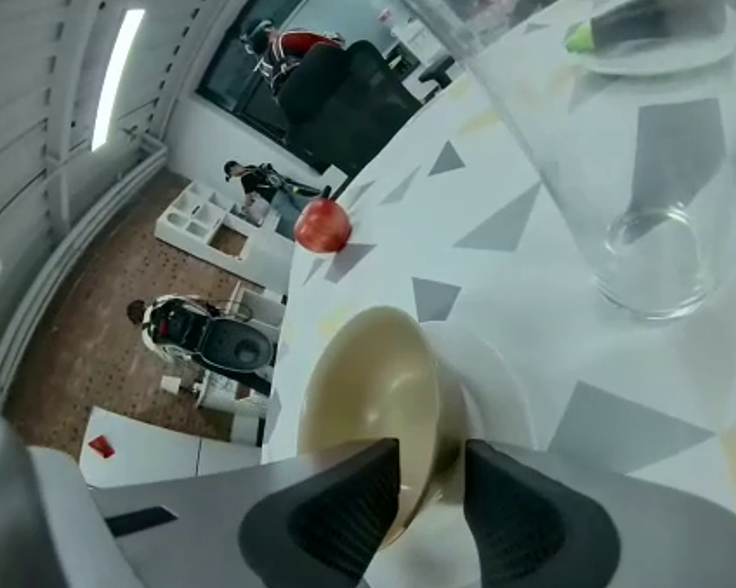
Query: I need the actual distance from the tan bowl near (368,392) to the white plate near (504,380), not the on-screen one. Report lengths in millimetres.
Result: 80 millimetres.
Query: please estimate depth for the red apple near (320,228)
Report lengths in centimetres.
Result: 36.5 centimetres.
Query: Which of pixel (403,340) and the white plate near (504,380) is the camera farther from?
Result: Pixel (403,340).
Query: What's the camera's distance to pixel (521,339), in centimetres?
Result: 11.5 centimetres.
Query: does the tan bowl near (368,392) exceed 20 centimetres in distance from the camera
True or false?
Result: False.
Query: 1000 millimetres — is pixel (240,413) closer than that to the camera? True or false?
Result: False.
